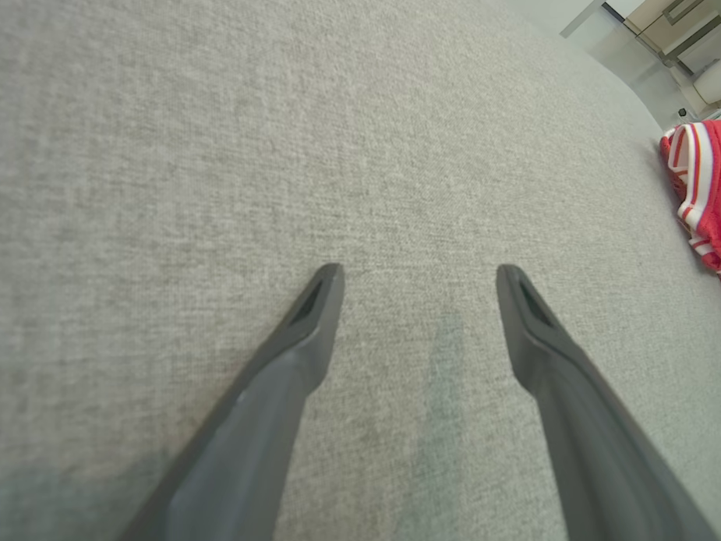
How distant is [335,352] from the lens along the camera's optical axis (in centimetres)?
9.1

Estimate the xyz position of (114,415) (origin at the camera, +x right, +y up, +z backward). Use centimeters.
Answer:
(-4.2, -2.5, -7.0)

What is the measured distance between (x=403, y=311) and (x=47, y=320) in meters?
0.07

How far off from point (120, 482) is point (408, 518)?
0.06 metres

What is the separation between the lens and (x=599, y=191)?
0.640 feet

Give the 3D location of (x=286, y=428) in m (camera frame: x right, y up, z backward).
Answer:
(-0.013, -0.029, -0.072)

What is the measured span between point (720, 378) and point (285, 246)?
0.927ft

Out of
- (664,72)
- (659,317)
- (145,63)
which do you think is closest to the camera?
(145,63)

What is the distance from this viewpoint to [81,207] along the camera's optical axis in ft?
0.25

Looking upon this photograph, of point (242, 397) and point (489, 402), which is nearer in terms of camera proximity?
point (242, 397)

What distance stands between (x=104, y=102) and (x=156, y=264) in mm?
38

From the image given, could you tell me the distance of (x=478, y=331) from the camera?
0.376ft

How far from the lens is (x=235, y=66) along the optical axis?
0.10m

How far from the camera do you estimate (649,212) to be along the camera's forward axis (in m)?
0.23

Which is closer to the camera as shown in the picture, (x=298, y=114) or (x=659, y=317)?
(x=298, y=114)

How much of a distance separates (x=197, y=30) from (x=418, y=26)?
0.10 metres

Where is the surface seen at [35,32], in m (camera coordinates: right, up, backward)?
(-0.069, 0.050, -0.082)

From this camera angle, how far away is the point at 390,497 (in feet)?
0.29

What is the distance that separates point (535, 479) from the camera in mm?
111

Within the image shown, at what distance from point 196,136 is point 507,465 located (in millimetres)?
120

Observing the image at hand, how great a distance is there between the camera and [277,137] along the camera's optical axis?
10.2 centimetres

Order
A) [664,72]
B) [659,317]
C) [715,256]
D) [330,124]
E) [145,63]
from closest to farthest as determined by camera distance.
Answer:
[145,63] < [330,124] < [659,317] < [715,256] < [664,72]
